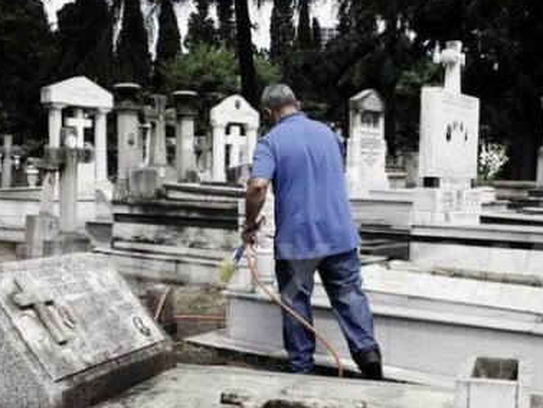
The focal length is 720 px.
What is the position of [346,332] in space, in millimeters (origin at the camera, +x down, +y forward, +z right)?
(758, 4269, 443)

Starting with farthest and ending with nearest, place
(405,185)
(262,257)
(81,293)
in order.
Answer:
(405,185) → (262,257) → (81,293)

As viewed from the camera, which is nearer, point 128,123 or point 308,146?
point 308,146

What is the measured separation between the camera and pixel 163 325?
6.06m

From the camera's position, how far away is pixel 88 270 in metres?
3.94

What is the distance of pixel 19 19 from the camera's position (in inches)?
893

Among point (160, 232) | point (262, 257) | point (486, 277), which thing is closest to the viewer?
point (262, 257)

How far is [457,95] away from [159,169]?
5.55 metres

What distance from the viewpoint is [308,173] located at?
13.8 ft

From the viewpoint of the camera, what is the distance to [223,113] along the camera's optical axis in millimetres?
16424

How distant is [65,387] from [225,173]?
527 inches

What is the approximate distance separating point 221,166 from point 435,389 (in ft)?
43.9

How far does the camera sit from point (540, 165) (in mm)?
16346

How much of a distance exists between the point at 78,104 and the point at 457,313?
451 inches

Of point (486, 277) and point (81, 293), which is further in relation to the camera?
point (486, 277)

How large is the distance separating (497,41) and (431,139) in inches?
566

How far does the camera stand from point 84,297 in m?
3.71

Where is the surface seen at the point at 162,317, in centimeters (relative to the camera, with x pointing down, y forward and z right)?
(96, 606, -92)

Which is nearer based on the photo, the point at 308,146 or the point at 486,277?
the point at 308,146

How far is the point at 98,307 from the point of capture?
3741 millimetres

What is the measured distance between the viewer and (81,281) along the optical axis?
3.80m

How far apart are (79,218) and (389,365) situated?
10.0 m

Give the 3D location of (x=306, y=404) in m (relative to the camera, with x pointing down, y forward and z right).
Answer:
(0.89, 3.20, 0.15)
